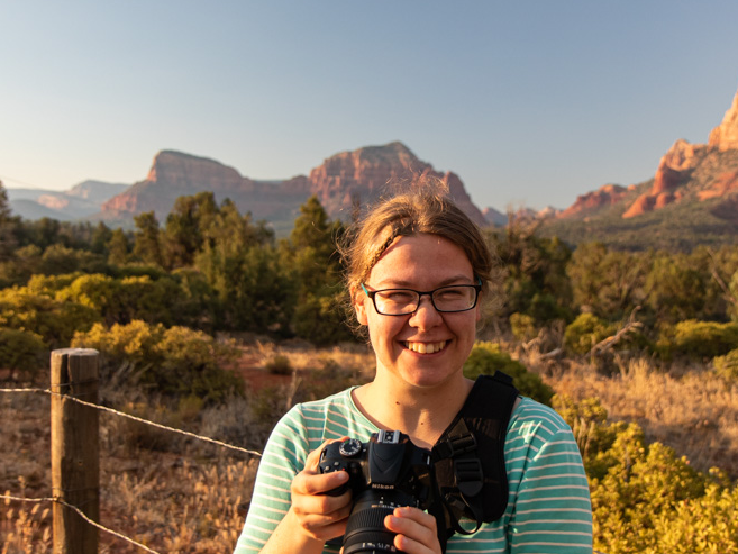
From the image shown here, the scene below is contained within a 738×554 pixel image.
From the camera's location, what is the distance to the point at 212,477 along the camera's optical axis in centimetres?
455

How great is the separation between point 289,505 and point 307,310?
502 inches

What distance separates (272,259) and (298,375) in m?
7.54

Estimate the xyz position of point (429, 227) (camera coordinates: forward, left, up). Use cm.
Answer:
(130, -16, 12)

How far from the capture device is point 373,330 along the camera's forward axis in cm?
132

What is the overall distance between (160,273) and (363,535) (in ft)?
52.8

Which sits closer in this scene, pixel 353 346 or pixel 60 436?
pixel 60 436

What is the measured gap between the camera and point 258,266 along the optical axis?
47.9 feet

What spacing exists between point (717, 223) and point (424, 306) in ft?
272

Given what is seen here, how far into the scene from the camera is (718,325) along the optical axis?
10475 millimetres

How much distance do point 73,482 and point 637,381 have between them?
7240 millimetres

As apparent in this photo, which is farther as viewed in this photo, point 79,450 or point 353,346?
point 353,346

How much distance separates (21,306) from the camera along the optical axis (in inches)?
358

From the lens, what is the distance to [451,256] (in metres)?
1.30

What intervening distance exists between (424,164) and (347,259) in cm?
87

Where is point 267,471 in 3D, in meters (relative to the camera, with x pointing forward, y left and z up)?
(1.24, 0.24, -0.47)

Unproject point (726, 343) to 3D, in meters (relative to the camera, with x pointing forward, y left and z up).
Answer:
(9.92, -7.38, -1.36)

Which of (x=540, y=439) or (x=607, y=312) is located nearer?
(x=540, y=439)

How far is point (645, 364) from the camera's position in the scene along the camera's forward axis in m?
8.10

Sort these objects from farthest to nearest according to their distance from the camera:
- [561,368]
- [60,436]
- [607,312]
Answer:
1. [607,312]
2. [561,368]
3. [60,436]

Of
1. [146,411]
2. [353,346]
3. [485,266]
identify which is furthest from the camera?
[353,346]

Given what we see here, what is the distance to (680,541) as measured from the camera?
6.40 feet

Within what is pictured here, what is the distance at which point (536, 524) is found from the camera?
1.07 meters
